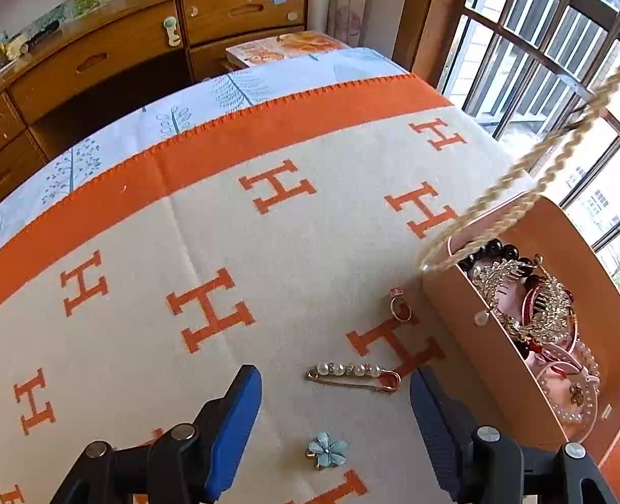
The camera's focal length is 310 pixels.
larger camera distance the blue flower brooch at pixel <326, 450> or the H-patterned blanket at pixel <212, 233> = the H-patterned blanket
deeper object, the spot at pixel <442, 172> vs the pearl safety-pin brooch at pixel <353, 377> = the spot at pixel <442, 172>
the H-patterned blanket at pixel <212, 233> / the blue flower brooch at pixel <326, 450> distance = 0.16m
the spot at pixel <354, 139> distance from lens = 0.27m
farther one between the spot at pixel <359, 209> and the spot at pixel <356, 487> = the spot at pixel <359, 209>
additional distance the spot at pixel <312, 212> beyond the spot at pixel <501, 332> = 0.09m
the spot at pixel <204, 62> depth from viewpoint = 0.71m
Euclidean the spot at pixel <354, 139>–the pearl safety-pin brooch at pixel <353, 377> = 0.20m
